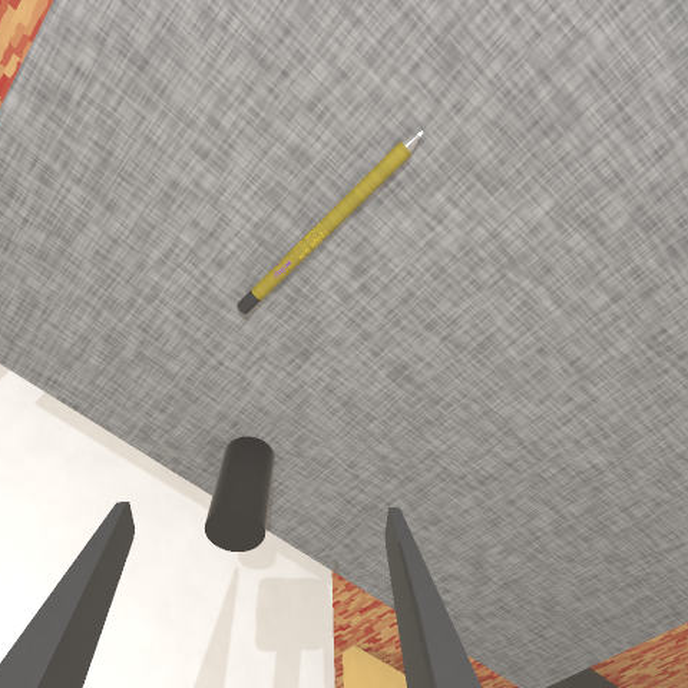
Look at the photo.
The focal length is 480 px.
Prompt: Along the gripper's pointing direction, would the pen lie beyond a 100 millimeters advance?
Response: yes

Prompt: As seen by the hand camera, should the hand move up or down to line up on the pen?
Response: up

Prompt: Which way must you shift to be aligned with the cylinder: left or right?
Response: left

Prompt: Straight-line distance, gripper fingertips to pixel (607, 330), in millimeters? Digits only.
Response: 270

